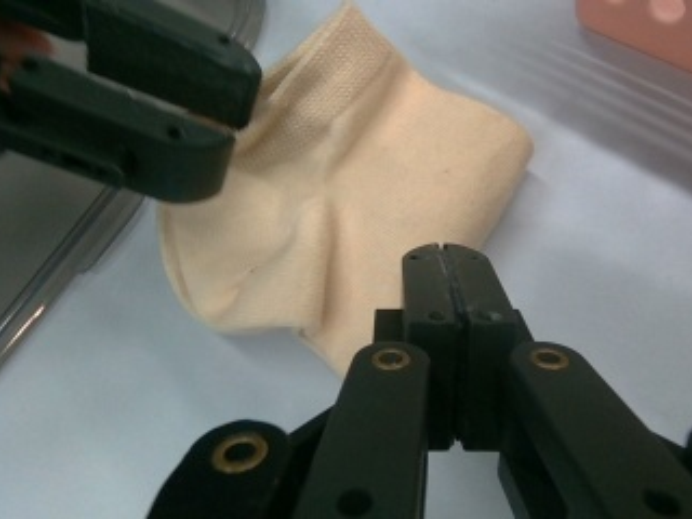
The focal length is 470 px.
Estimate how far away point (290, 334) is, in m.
0.149
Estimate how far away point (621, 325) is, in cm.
11.9
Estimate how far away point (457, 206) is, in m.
0.122
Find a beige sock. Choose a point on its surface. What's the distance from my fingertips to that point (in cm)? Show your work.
Where the fingertips would meet: pixel (440, 286), depth ≈ 11.2 cm
Beige sock: pixel (377, 167), depth ≈ 12.7 cm
Forward = object depth − fingertip depth = 12.7 − 11.2 = 1.5 cm
Right of the fingertips ≈ -1.6 cm
Down from the fingertips ≈ -3.1 cm
Total distance = √(forward² + right² + down²) = √(1.5² + (-1.6)² + (-3.1)²) = 3.8 cm
